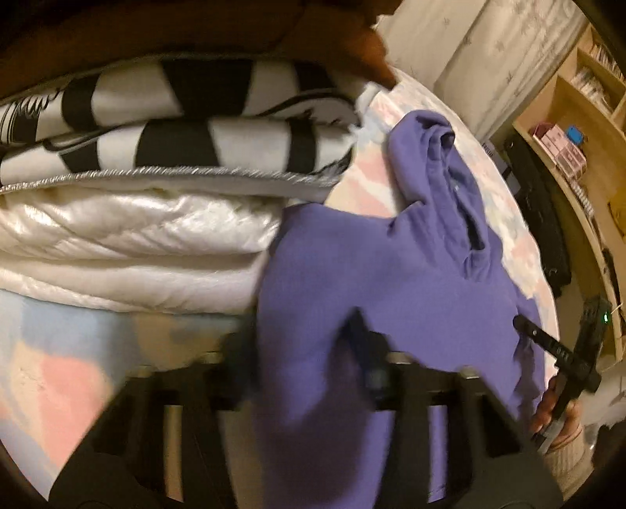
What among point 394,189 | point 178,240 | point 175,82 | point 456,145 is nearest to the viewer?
point 175,82

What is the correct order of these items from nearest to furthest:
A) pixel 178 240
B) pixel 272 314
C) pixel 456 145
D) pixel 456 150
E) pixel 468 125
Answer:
pixel 178 240
pixel 272 314
pixel 456 150
pixel 456 145
pixel 468 125

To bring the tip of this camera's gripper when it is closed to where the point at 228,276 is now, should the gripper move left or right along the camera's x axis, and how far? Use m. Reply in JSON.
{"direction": "left", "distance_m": 0.039}

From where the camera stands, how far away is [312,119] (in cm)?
8.1

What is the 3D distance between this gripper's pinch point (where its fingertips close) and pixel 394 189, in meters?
0.211

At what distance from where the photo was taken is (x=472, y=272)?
26.5cm

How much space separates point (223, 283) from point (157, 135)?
0.078 meters

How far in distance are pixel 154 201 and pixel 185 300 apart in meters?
0.061

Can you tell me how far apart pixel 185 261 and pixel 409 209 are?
0.217 m

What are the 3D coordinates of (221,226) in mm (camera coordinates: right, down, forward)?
(-32, -9, 85)

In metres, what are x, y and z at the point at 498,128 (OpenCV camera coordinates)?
(1.137, -0.721, 0.973)

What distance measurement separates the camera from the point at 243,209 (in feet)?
0.297

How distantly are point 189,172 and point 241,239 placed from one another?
0.115ft

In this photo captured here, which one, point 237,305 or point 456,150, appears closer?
point 237,305

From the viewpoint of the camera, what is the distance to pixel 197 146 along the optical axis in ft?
0.211

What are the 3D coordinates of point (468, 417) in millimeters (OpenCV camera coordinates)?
(44, 46, 43)

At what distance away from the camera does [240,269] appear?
11.9 cm

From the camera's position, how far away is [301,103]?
7.2 centimetres

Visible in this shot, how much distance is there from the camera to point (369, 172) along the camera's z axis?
0.890 feet

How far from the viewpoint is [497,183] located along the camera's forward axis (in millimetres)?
631

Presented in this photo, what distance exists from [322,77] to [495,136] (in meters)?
1.623

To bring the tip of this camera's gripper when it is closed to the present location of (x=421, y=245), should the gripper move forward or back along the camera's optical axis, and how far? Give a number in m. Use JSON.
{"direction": "forward", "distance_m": 0.096}

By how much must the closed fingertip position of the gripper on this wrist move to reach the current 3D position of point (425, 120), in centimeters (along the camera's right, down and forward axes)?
(20.6, -26.0, 21.4)

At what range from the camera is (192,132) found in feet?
0.206

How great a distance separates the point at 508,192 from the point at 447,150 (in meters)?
0.584

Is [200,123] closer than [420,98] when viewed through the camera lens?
Yes

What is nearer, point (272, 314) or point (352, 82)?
point (352, 82)
